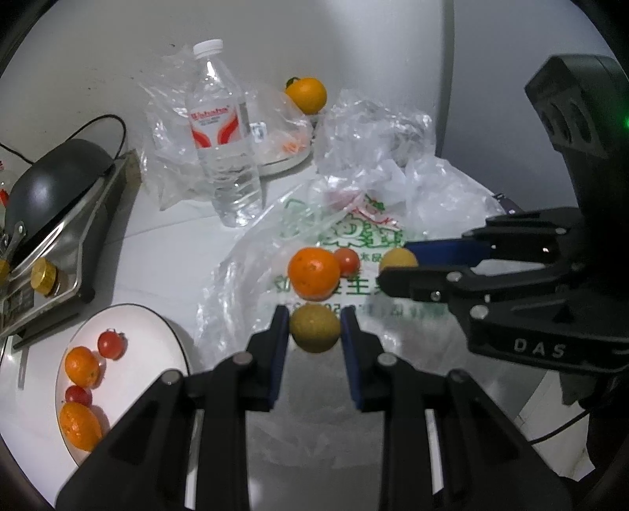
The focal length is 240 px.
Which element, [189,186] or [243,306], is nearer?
[243,306]

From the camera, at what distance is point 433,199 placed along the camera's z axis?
277mm

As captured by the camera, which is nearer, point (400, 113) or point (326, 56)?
point (400, 113)

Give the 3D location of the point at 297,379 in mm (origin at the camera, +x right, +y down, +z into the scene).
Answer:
(-12, 92, 160)

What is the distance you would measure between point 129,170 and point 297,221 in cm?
49.0

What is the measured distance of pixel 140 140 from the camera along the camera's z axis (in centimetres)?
42.4

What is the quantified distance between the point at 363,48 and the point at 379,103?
0.466 metres

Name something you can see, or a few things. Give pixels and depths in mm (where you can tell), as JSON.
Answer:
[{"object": "printed plastic bag", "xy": [354, 235], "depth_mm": 270}, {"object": "white plate", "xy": [137, 326], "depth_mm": 171}, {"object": "water bottle", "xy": [221, 137]}, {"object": "yellow-green round fruit", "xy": [314, 332], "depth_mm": 107}]

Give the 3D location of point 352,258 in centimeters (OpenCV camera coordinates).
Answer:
(3.5, 0.4, 21.6)

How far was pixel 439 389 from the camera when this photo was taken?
63mm

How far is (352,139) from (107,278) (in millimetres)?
361

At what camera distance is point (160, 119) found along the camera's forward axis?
25.8cm

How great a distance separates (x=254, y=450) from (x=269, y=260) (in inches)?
6.44

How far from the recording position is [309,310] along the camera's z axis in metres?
0.113

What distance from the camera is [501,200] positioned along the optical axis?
11.87 inches

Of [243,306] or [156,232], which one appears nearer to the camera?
[243,306]

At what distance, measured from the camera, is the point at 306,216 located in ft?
0.830

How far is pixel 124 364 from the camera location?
0.504ft
